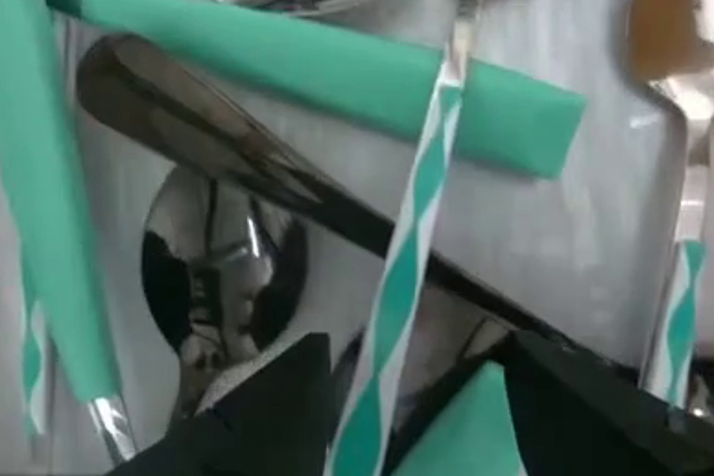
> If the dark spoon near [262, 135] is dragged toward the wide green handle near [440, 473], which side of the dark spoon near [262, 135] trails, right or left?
Left.
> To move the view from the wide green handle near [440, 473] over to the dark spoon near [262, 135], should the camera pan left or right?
Left.
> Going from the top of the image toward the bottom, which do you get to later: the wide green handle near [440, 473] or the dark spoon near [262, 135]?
The wide green handle.
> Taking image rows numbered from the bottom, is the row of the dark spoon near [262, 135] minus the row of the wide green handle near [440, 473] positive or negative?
Positive.
